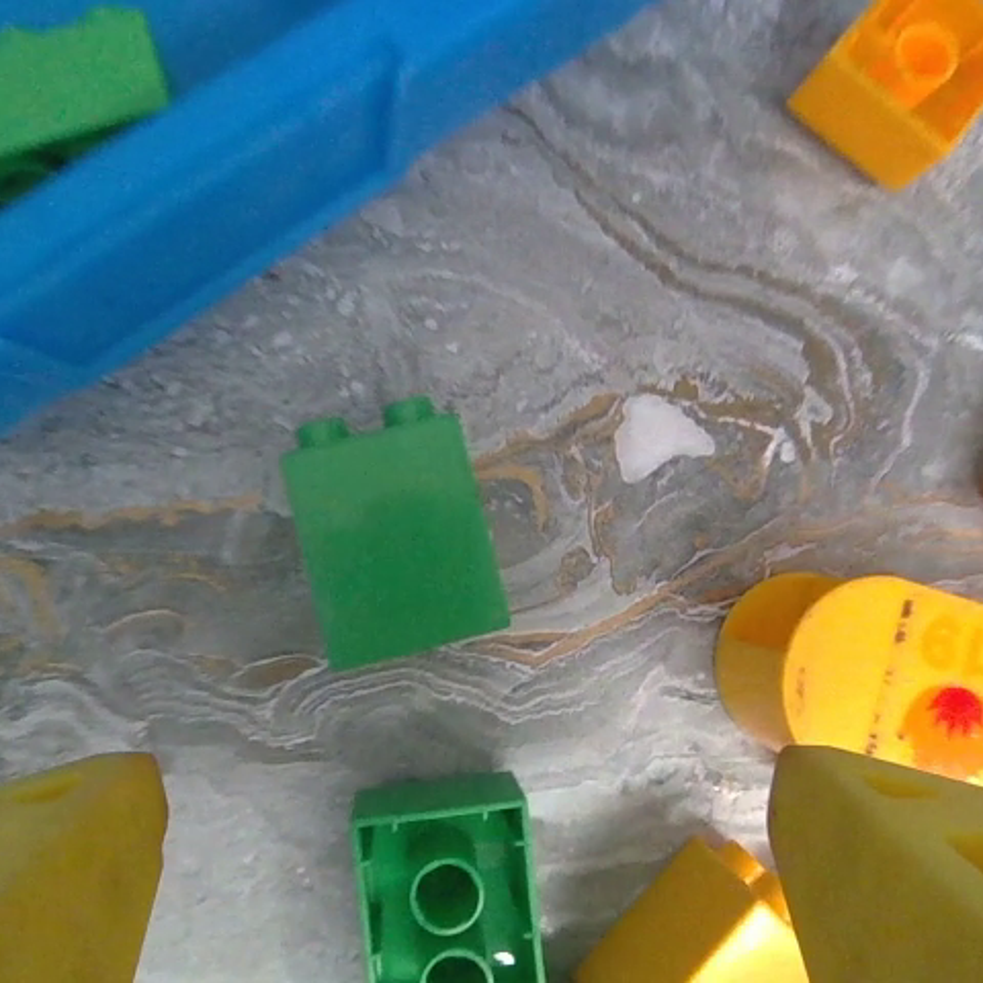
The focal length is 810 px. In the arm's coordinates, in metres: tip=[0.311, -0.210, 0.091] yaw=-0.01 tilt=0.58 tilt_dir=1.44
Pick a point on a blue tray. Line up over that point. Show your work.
Blue tray: pixel (308, 101)
Going straight down, the gripper lands at: (437, 707)
Offset right in the image: about -0.021 m
Offset up in the image: about 0.096 m
Image right, in the arm's axes = (cos(yaw), sin(yaw)) = (cos(-0.01), sin(-0.01)) = (1.000, -0.010)
Image up, in the arm's axes = (-sin(yaw), cos(yaw)) = (0.010, 1.000)
Move = offset right * image right + offset up * image up = -0.021 * (1.000, -0.010) + 0.096 * (0.010, 1.000) = (-0.020, 0.096) m
New position = tip + move = (0.311, -0.210) + (-0.020, 0.096) = (0.291, -0.114) m
Length of the move = sqrt((-0.020)^2 + 0.096^2) = 0.098 m
Lined up before the move (within 0.02 m)? 0.098 >= 0.02, so no
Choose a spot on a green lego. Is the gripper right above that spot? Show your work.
Green lego: pixel (398, 553)
Going straight down, the gripper lands at: (437, 707)
Offset right in the image: about -0.007 m
Offset up in the image: about 0.030 m
Image right, in the arm's axes = (cos(yaw), sin(yaw)) = (cos(-0.01), sin(-0.01)) = (1.000, -0.010)
Image up, in the arm's axes = (-sin(yaw), cos(yaw)) = (0.010, 1.000)
Move = offset right * image right + offset up * image up = -0.007 * (1.000, -0.010) + 0.030 * (0.010, 1.000) = (-0.007, 0.030) m
New position = tip + move = (0.311, -0.210) + (-0.007, 0.030) = (0.304, -0.180) m
Length of the move = sqrt((-0.007)^2 + 0.030^2) = 0.031 m
Lined up (within 0.02 m)? 0.031 >= 0.02, so no
